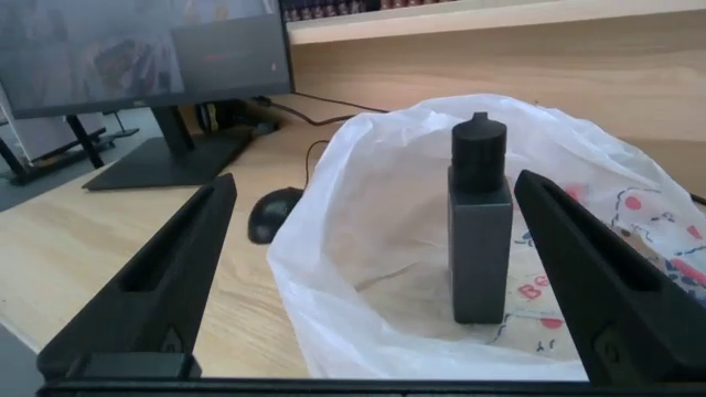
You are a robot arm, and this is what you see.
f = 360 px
1. Length of the bottle located at 479,189 (longest side) in cm? Leave out the unit.
14.6
2. which is deeper the bag located at 359,257 or the bottle located at 479,189
bag
3. width of the bottle located at 479,189 in cm? Leave out the unit.
3.6
